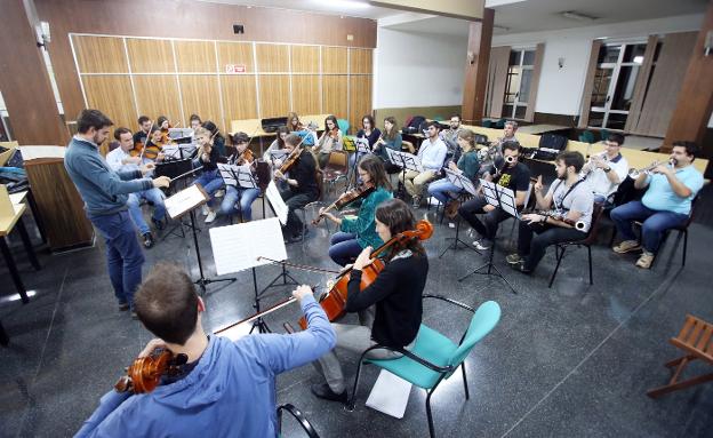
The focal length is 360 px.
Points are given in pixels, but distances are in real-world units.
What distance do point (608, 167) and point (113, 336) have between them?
211 inches

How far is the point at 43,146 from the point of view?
3.95 metres

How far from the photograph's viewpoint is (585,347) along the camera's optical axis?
2.82m

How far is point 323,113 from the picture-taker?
981 cm

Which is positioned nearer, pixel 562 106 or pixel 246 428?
pixel 246 428

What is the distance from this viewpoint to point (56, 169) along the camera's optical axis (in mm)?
3953

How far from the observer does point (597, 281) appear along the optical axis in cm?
373

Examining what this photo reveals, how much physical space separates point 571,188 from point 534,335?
151cm

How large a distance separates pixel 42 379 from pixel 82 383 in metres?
0.30

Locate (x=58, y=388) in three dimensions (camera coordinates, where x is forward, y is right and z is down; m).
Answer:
(2.40, -1.99, 1.13)

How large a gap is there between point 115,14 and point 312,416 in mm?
8082

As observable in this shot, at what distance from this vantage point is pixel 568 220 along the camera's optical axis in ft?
11.4

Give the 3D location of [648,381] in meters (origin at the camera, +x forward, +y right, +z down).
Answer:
(2.48, 2.02, 1.12)

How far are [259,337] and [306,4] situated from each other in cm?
841

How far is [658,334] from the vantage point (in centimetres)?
294

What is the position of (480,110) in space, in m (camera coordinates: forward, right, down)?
(8.36, 2.89, -2.53)

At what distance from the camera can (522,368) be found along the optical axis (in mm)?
2582

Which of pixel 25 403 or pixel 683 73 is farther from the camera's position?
pixel 683 73

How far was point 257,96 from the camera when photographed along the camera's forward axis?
870 cm

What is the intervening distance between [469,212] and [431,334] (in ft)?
8.21

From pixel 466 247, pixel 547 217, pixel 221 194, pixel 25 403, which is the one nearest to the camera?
pixel 25 403

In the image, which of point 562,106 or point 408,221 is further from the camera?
point 562,106

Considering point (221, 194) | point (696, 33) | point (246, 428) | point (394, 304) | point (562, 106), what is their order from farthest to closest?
point (562, 106)
point (696, 33)
point (221, 194)
point (394, 304)
point (246, 428)
